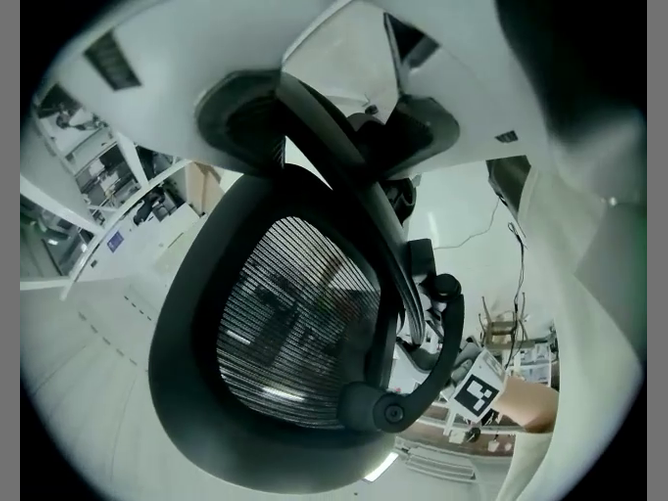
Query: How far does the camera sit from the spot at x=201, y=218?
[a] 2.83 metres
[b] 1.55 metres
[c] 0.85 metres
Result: [a]
